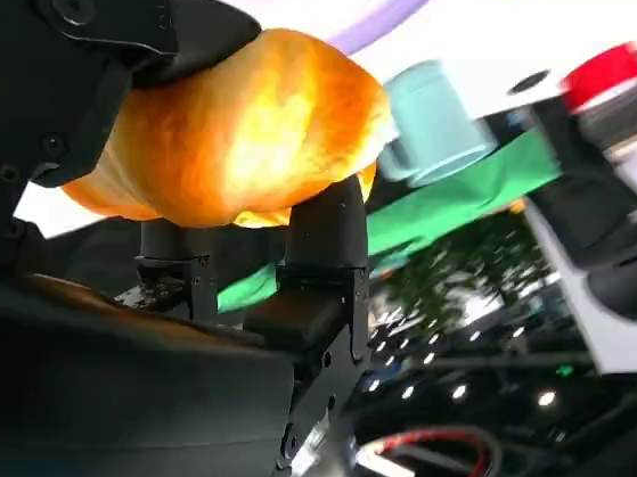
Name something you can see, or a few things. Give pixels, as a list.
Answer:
- bread [238,128]

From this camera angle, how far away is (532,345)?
4872 millimetres

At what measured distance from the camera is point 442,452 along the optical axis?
469.7 centimetres

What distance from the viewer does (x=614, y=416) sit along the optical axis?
375.7 cm

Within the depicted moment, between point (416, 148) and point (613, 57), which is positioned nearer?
point (416, 148)

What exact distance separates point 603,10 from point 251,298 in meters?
0.70

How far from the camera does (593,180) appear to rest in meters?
1.29

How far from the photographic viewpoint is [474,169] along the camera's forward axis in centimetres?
100.2

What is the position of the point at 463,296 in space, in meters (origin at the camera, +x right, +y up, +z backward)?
(1.472, -0.594, -4.603)

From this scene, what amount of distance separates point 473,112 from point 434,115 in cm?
26.6

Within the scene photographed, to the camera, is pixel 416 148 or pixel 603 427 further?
pixel 603 427

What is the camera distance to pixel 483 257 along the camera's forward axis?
174.83 inches

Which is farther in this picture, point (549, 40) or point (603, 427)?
point (603, 427)

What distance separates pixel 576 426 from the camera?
12.771ft

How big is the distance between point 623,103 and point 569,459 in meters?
3.13

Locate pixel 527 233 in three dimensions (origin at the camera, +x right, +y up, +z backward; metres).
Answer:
(1.975, 0.043, -4.301)

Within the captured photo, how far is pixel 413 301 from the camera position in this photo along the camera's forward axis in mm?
4737

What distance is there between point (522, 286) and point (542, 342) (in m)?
0.83
